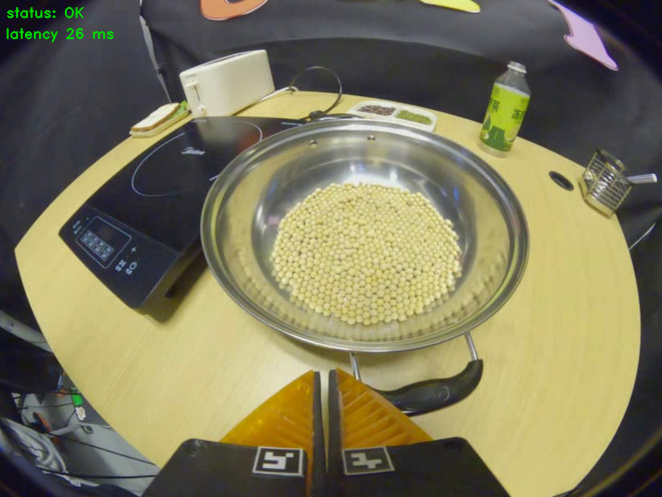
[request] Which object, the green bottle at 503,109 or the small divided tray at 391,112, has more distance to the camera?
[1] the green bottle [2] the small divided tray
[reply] 2
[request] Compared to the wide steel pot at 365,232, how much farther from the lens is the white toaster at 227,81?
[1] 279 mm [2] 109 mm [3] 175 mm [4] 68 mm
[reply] 3
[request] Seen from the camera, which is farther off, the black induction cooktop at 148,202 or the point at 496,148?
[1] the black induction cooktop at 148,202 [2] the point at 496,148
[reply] 2
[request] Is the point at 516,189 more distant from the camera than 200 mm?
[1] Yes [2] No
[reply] 1
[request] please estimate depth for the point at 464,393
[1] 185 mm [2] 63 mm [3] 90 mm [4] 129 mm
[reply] 4
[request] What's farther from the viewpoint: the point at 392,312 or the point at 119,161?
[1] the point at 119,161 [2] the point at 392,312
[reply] 1
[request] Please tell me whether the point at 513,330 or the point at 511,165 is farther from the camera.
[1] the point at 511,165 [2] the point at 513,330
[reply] 1
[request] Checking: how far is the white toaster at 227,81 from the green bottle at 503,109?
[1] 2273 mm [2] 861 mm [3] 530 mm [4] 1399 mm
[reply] 3
